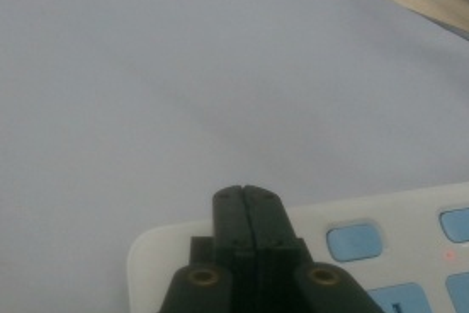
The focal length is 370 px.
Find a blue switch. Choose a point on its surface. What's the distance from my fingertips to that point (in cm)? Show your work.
Where the fingertips would meet: pixel (239, 213), depth: about 11.2 cm
Blue switch: pixel (466, 225), depth: about 12.7 cm
Forward = object depth - fingertip depth = 12.7 - 11.2 = 1.5 cm
Right of the fingertips: about 8.0 cm
Down from the fingertips: about 0.5 cm
Straight-line distance = sqrt(forward^2 + right^2 + down^2) = sqrt(1.5^2 + 8.0^2 + 0.5^2) = 8.2 cm
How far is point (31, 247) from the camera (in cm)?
14.4
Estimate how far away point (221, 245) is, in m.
0.080
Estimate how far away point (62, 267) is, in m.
0.142
